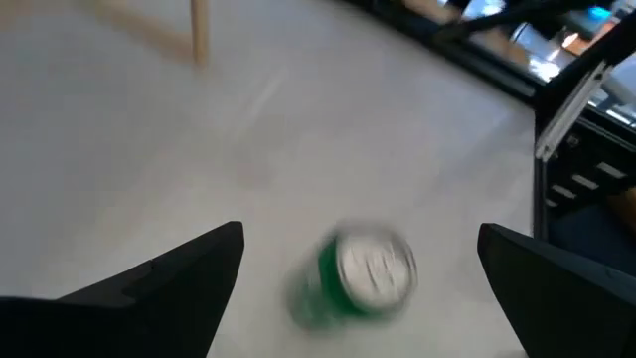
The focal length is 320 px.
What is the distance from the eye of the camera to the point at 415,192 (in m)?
0.394

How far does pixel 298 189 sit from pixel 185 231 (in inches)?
4.70

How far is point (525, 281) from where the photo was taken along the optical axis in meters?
0.082

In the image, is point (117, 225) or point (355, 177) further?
point (355, 177)

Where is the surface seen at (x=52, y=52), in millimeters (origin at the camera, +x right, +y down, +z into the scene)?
(-283, -137, 335)

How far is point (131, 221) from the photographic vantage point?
0.282 meters

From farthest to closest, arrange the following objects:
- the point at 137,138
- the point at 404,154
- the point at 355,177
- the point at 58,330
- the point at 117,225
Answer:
the point at 404,154 → the point at 355,177 → the point at 137,138 → the point at 117,225 → the point at 58,330

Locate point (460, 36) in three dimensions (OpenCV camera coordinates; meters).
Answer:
(0.234, -0.244, 0.534)

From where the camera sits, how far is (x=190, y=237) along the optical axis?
29.1 centimetres

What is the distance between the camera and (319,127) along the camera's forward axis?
0.394m

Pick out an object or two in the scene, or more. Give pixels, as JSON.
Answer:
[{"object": "can", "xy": [358, 276]}]

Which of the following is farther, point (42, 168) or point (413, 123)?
point (413, 123)

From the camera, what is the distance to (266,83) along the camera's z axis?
403mm

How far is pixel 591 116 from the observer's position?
0.567m

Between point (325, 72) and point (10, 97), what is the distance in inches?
13.36

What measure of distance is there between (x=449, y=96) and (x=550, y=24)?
0.359 meters

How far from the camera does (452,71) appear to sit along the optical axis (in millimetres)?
540

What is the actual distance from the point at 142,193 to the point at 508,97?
57.6 cm
